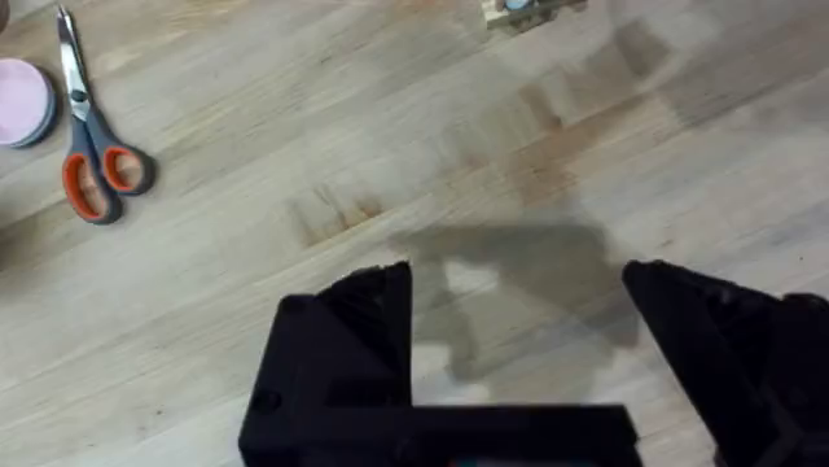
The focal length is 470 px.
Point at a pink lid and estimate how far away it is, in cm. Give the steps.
Location: (20, 101)
Edge pixels: (29, 62), (29, 145)
Size in the image = 145 - 62 = 83 px
True size: about 7.5 cm
Distance from the camera = focal length * true size / size in the image = 470 * 7.5 / 83 = 42.5 cm
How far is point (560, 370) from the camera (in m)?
0.377
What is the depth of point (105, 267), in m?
0.423
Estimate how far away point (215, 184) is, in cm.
41.8
